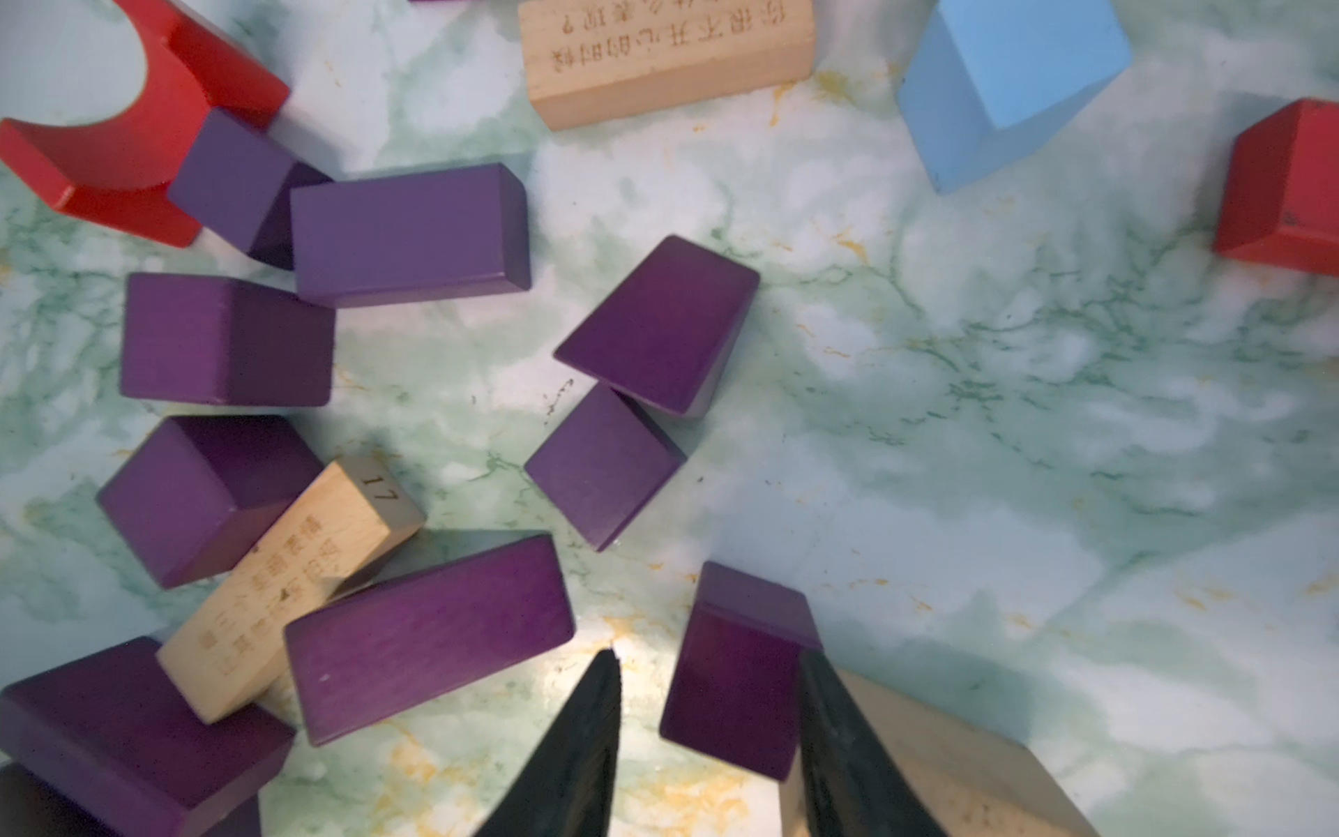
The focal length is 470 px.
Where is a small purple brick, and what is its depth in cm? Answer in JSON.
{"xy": [443, 626], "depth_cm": 12.2}
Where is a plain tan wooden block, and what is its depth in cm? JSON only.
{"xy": [616, 56], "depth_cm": 12.2}
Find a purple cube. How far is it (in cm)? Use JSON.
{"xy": [216, 475], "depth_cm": 11.5}
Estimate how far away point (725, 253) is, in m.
0.133
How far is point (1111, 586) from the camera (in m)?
0.123
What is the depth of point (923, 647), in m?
0.127
